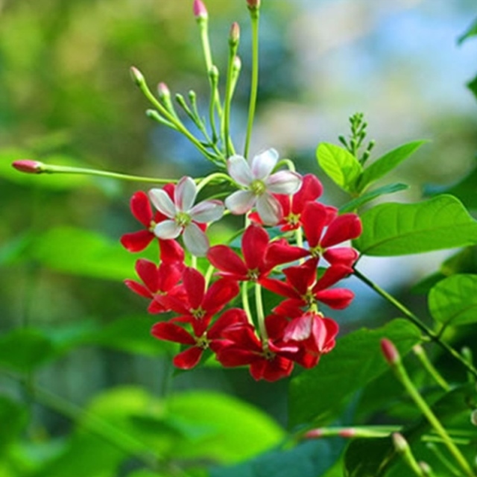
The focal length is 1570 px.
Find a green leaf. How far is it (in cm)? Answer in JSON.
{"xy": [345, 371], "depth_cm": 70.6}
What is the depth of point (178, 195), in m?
0.627
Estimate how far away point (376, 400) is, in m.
0.848
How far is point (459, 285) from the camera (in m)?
0.673
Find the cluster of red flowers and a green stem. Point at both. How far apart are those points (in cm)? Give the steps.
Cluster of red flowers: at (260, 268), depth ≈ 61.4 cm
Green stem: at (253, 79), depth ≈ 65.4 cm
Offset across the image ≈ 7.8 cm
Depth offset = 65.4 - 61.4 = 4.0 cm
Distance = √(offset across the image² + depth offset²) = √(7.8² + 4.0²) = 8.8 cm
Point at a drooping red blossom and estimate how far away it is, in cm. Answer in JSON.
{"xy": [253, 256], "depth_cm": 61.1}
